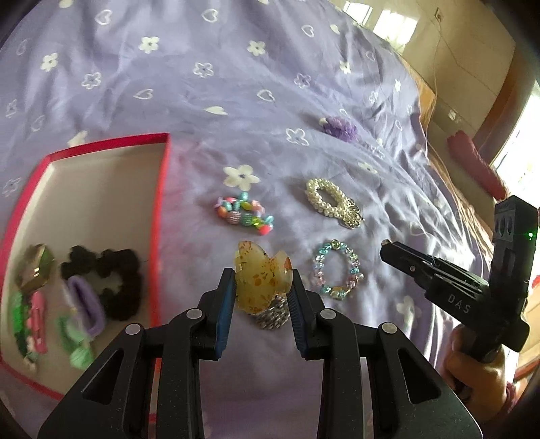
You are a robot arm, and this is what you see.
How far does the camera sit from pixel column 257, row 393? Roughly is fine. Estimated at 0.11 m.
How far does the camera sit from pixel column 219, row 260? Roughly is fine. Estimated at 0.18 m.
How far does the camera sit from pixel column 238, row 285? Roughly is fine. Estimated at 0.11 m.
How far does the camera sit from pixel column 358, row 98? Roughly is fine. Estimated at 0.48 m.
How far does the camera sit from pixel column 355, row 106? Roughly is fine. Estimated at 0.49 m.
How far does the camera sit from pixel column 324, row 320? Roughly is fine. Estimated at 0.07 m.
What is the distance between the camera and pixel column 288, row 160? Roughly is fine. Its depth is about 0.28 m.
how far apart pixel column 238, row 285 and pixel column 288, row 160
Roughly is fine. I get 0.21 m.
